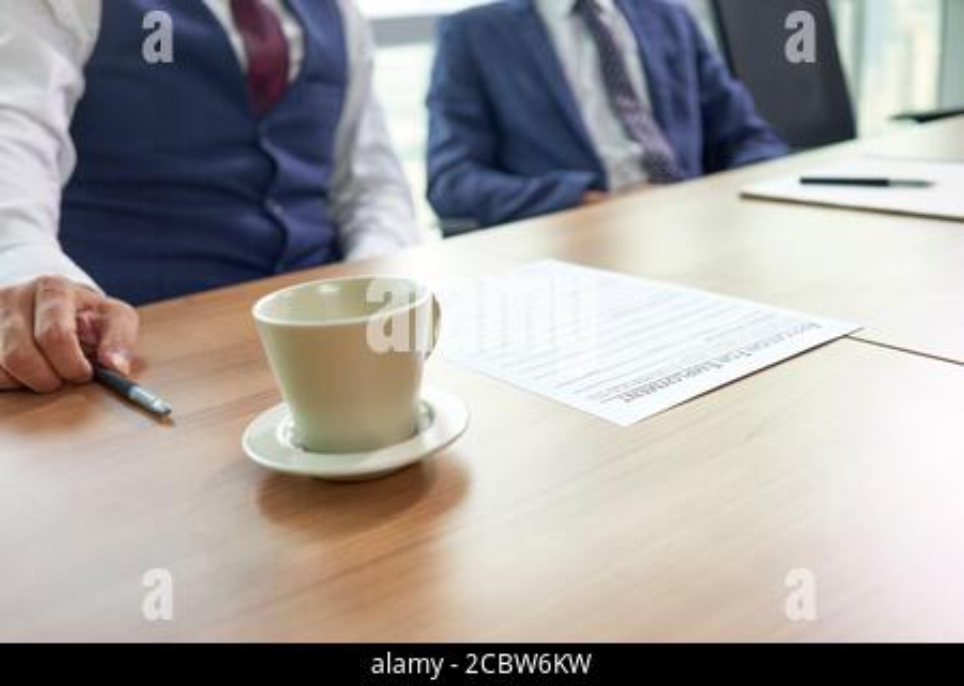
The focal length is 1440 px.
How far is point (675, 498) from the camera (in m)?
0.852
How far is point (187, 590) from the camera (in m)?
0.795
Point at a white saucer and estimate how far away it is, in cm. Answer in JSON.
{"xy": [356, 464], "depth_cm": 86.9}
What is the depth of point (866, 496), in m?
0.842
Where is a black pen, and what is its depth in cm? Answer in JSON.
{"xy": [866, 181], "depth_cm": 157.3}
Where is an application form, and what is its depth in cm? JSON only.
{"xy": [613, 337], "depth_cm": 108.8}
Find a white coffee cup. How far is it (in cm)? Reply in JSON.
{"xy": [350, 359], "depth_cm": 85.5}
